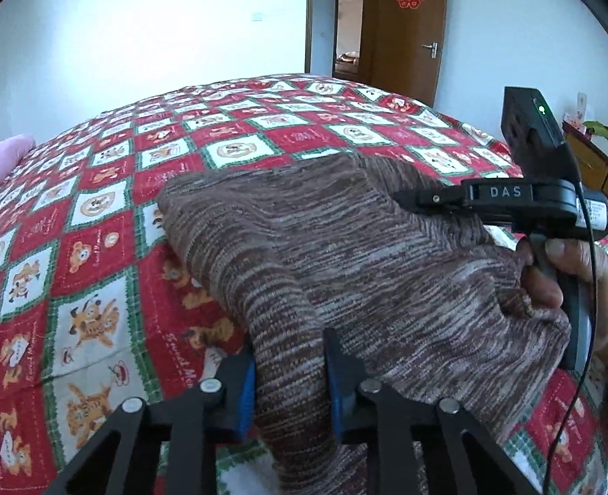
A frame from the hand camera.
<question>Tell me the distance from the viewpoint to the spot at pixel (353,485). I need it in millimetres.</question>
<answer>75 mm</answer>
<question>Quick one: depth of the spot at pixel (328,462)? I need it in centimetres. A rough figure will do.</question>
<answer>8 cm</answer>
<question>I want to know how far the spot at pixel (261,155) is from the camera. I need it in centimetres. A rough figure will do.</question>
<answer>31 cm</answer>
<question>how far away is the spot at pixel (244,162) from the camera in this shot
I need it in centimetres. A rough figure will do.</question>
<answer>30 cm</answer>
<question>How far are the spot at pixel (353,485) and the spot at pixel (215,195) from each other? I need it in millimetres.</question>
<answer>194 mm</answer>
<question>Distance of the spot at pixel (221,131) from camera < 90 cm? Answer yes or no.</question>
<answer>yes</answer>
